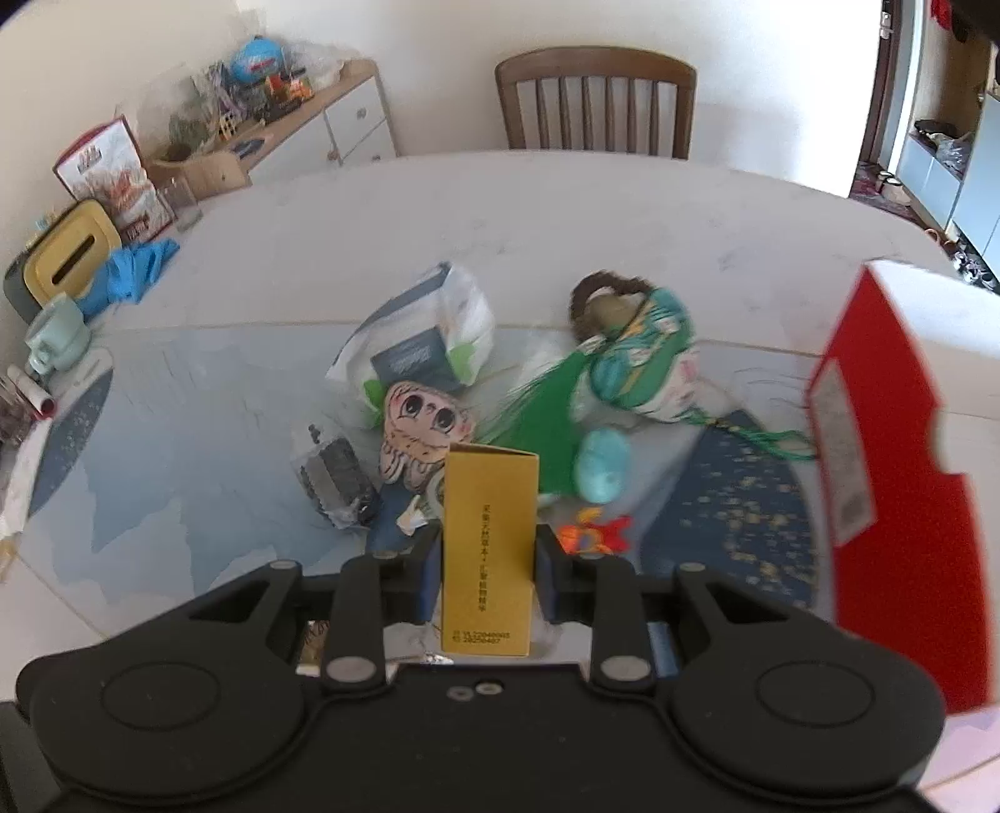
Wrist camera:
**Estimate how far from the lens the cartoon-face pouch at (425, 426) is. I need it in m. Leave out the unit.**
0.243

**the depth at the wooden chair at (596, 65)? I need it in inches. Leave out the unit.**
31.1

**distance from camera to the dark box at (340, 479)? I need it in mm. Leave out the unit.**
229

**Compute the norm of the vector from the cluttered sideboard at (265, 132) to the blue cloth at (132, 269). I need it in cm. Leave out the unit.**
44.5

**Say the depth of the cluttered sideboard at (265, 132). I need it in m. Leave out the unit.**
0.703

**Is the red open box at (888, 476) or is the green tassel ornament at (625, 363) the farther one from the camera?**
green tassel ornament

